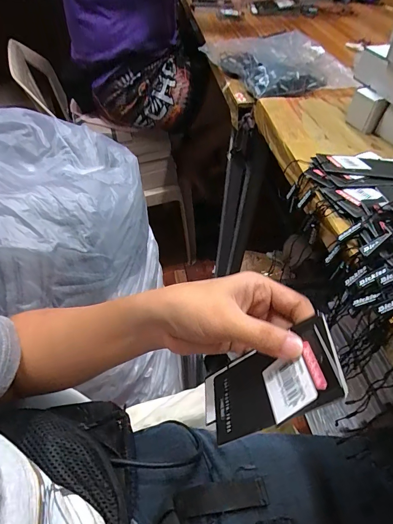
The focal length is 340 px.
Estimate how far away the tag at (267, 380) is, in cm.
22.1
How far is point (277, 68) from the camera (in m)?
0.574
